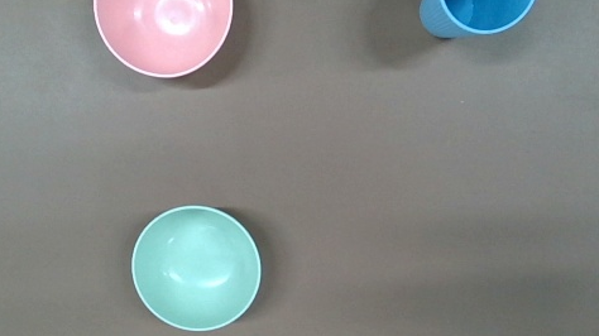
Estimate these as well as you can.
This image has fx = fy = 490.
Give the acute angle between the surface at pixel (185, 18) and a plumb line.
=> 87 degrees
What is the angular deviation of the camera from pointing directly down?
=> 5 degrees
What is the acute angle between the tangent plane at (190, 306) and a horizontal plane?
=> 50 degrees
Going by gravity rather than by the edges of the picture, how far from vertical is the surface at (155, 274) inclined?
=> 39 degrees
